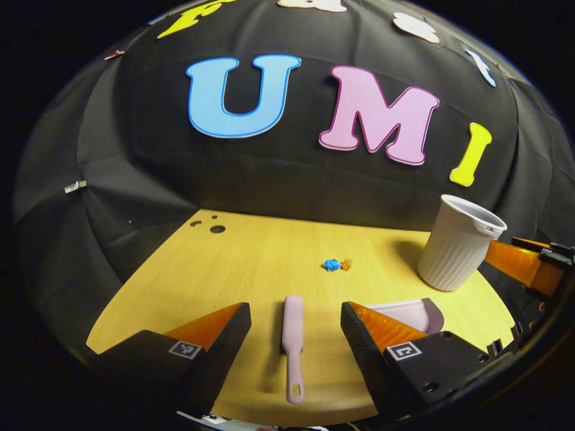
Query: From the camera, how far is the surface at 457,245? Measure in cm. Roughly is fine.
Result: 31 cm
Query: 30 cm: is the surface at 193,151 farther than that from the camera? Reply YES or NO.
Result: YES
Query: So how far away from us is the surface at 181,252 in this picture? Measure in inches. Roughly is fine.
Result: 19 in
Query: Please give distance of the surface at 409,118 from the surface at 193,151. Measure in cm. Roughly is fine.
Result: 69 cm
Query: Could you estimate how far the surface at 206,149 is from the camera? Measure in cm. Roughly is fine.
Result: 53 cm
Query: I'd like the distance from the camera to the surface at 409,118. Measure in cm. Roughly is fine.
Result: 42 cm
